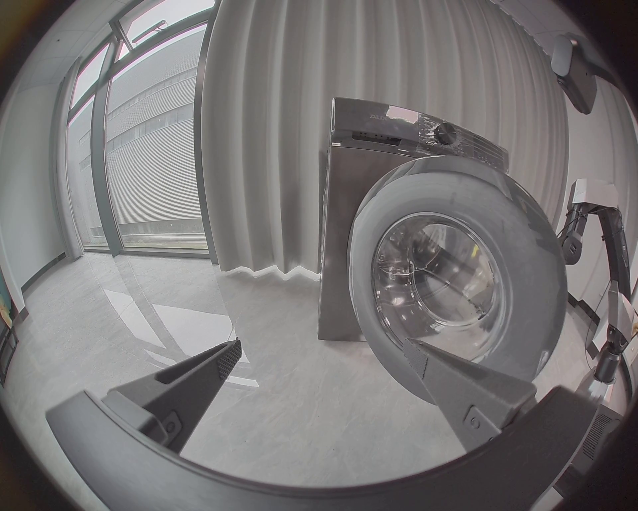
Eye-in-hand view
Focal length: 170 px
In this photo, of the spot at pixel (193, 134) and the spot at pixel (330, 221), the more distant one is the spot at pixel (193, 134).
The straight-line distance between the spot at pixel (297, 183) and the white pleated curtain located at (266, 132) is 0.33 m.
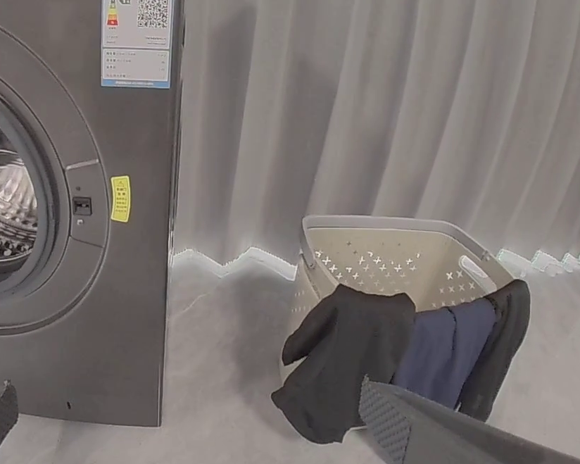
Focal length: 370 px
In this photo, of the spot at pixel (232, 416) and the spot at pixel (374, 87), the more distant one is the spot at pixel (374, 87).
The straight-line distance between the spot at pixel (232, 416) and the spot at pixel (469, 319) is 0.46 m.
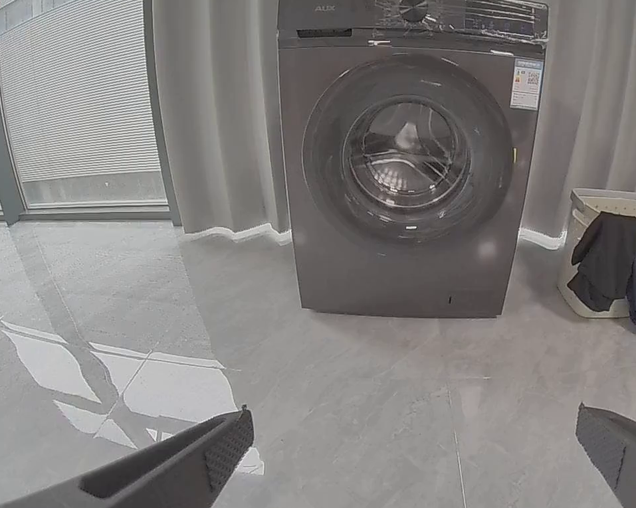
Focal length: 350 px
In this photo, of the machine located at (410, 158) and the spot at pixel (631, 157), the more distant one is the spot at pixel (631, 157).
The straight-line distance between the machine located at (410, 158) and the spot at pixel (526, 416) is 0.66 m.
